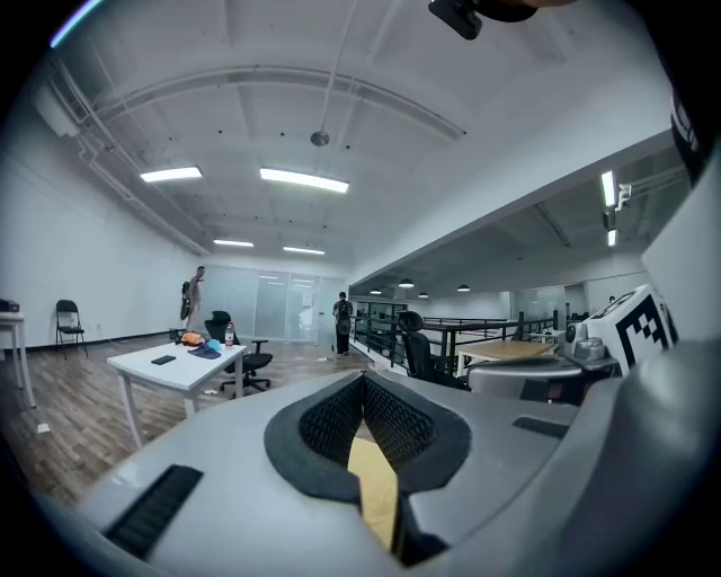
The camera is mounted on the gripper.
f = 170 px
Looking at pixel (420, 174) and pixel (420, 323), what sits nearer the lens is pixel (420, 323).
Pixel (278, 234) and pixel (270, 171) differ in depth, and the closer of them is pixel (270, 171).
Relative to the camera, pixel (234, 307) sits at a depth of 16 ft.
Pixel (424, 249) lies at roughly 8 ft from the camera.
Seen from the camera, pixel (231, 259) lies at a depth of 16 ft.
